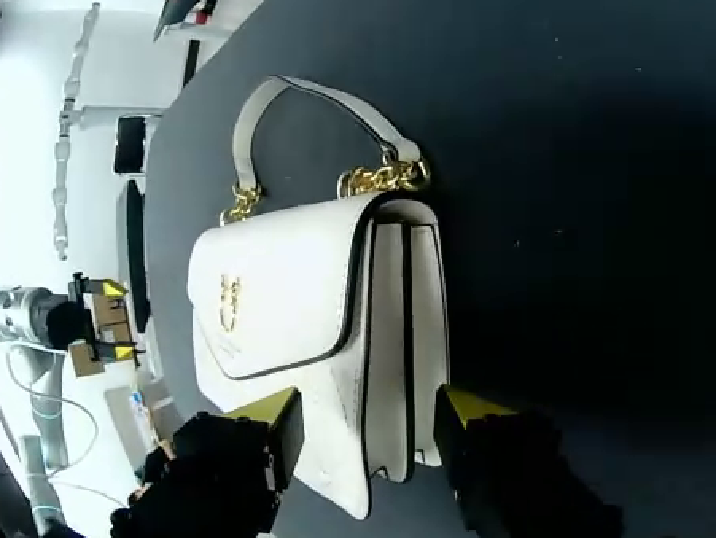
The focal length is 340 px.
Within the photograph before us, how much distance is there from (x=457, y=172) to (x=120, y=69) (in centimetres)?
360.7

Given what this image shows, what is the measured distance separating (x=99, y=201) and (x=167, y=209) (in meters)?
2.577

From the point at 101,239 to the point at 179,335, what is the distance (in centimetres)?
257.4

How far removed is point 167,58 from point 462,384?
378.6 centimetres

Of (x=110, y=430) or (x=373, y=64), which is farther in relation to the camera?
(x=110, y=430)

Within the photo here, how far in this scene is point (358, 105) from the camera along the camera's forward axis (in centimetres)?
16.8

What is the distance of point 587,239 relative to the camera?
0.099 metres

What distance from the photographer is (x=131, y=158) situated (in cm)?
140.0

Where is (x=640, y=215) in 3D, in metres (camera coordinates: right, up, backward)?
(0.095, 0.018, -0.083)

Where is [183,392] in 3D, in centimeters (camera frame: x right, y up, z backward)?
(-36.3, -25.7, -60.0)

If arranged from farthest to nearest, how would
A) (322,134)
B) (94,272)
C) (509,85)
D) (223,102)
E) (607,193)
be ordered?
1. (94,272)
2. (223,102)
3. (322,134)
4. (509,85)
5. (607,193)

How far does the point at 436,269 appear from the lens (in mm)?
123

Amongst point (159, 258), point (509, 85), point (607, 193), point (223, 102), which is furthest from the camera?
point (159, 258)

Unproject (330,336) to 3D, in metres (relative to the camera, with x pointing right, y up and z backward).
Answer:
(-0.009, -0.022, -0.110)

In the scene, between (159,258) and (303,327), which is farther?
(159,258)

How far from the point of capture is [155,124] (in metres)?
1.496

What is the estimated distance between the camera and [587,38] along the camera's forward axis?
83 mm

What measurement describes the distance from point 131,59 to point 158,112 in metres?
1.650

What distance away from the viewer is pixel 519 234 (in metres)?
0.119

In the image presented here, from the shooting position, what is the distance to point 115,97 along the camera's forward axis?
2.233 meters

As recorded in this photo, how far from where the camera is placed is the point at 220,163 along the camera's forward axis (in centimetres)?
32.3

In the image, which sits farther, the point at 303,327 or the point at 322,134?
the point at 322,134

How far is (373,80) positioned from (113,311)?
2.784m
